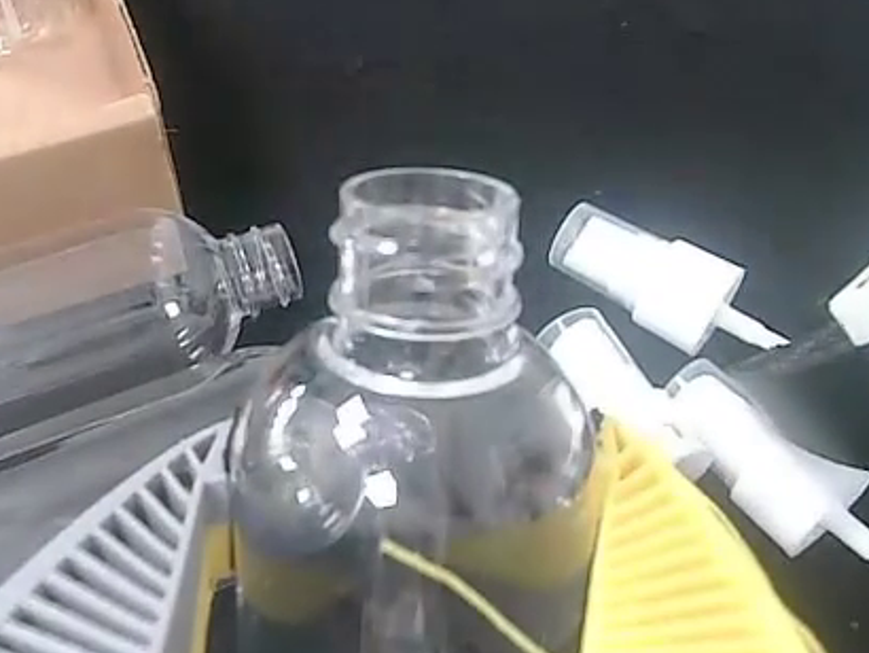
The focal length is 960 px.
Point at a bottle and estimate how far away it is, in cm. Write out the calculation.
Pixel: (412, 422)
Opposite edges: (232, 502), (583, 502)
Size in pixels = 583 - 232 = 351 px
True size ~ 4.0 cm
Depth = focal length * true size / size in pixels = 960 * 4.0 / 351 = 10.9 cm
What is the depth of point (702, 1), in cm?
31.9
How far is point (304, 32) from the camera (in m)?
0.318
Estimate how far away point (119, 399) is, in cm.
20.4
